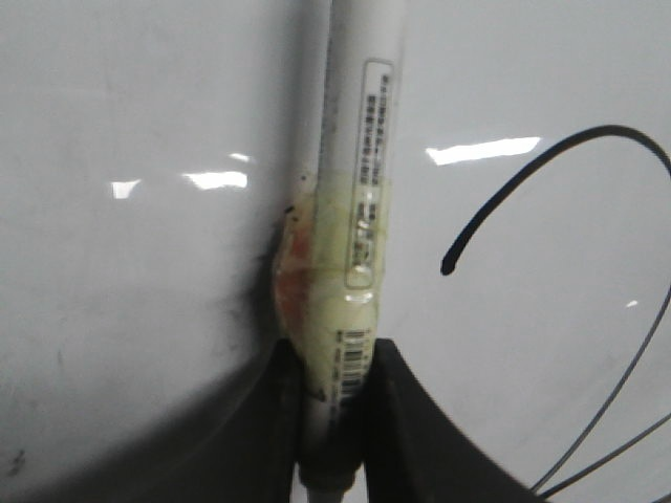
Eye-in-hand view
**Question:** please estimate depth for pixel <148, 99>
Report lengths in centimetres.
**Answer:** 9.6

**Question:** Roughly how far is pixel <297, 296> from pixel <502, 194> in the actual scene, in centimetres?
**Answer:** 7.2

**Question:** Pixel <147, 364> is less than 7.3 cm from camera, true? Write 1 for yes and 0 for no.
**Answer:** 0

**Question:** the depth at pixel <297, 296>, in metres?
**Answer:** 0.103

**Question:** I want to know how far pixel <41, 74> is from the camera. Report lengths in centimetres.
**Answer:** 8.8

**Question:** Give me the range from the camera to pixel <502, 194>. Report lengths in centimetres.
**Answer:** 14.4

